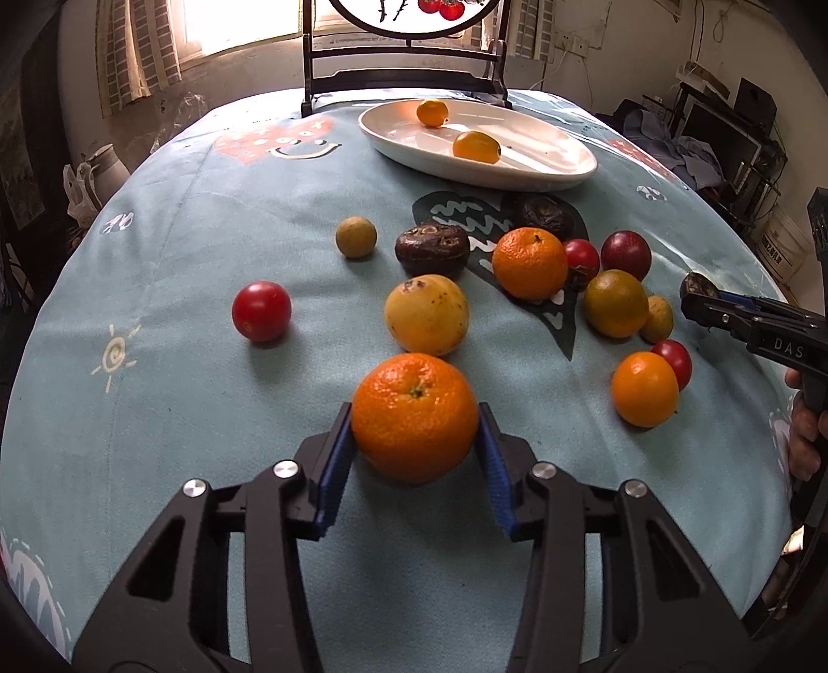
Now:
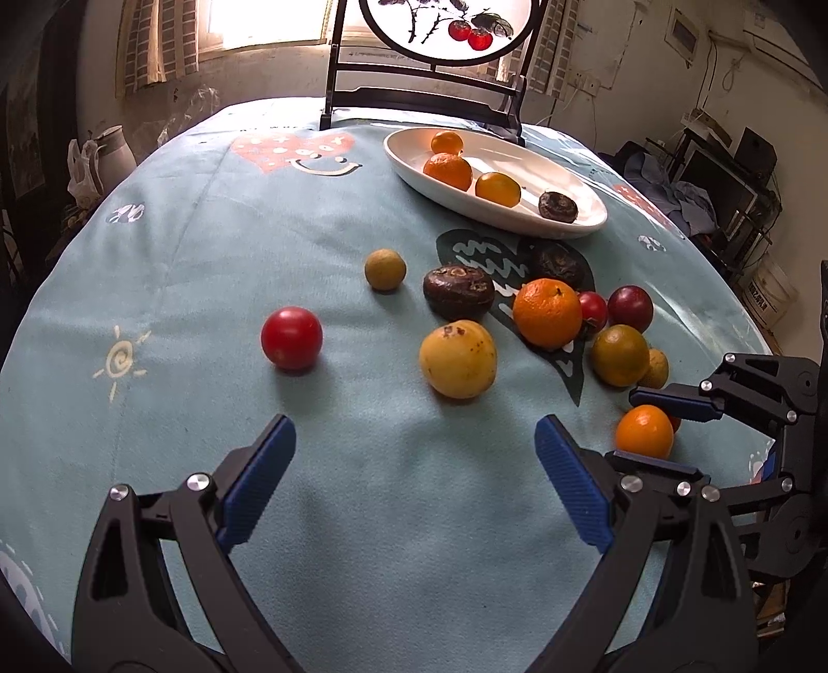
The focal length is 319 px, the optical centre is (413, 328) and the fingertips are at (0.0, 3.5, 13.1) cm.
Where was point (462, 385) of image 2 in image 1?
[428, 341]
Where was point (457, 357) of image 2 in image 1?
[418, 310]
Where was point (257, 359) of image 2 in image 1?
[233, 335]
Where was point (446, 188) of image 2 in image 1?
[420, 152]
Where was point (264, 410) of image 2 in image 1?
[238, 383]
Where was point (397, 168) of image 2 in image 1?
[372, 141]
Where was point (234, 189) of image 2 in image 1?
[216, 184]
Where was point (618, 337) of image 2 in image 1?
[609, 282]
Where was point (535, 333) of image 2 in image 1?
[516, 285]
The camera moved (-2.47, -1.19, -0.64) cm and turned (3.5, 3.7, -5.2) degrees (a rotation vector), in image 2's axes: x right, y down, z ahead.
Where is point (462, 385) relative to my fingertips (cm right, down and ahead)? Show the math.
In image 1: (428, 341)
Lens distortion: small
Without the rotation = (428, 341) rotated by (-3.5, -3.7, 5.2) degrees = (405, 361)
Disparity in x = 405 − 462 = -57 px
Pixels from centre = 405 − 413 = -8 px
Depth = (focal length × move right − pixels from centre × move ahead) ÷ disparity = (319 × (-2.47) − (-8) × (-0.64)) ÷ (-57) = (-787.93 − 5.12) ÷ (-57) = -793.05 ÷ (-57) = 13.9 cm
Right of the camera = (x − centre x) × depth ÷ focal length = (462 − 413) × 13.9 ÷ 319 = 2.1 cm
Down from the camera = (y − centre y) × depth ÷ focal length = (385 − 328) × 13.9 ÷ 319 = 2.5 cm
From the fingertips = (right, down, depth) − fingertips = (2.1, 2.5, 13.9) − (0.0, 3.5, 13.1) = (2.1, -1.0, 0.8) cm
Between the fingers? maybe
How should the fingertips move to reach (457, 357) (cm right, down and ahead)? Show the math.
In image 1: (418, 310)
Lens distortion: small
Without the rotation = (418, 310) rotated by (-3.5, -3.7, 5.2) degrees = (398, 329)
Disparity in x = 398 − 457 = -59 px
Pixels from centre = 398 − 413 = -15 px
Depth = (focal length × move right − pixels from centre × move ahead) ÷ disparity = (319 × (-2.47) − (-15) × (-0.64)) ÷ (-59) = (-787.93 − 9.6) ÷ (-59) = -797.53 ÷ (-59) = 13.5 cm
Right of the camera = (x − centre x) × depth ÷ focal length = (457 − 413) × 13.5 ÷ 319 = 1.9 cm
Down from the camera = (y − centre y) × depth ÷ focal length = (357 − 328) × 13.5 ÷ 319 = 1.2 cm
From the fingertips = (right, down, depth) − fingertips = (1.9, 1.2, 13.5) − (0.0, 3.5, 13.1) = (1.9, -2.3, 0.4) cm
Between the fingers? no
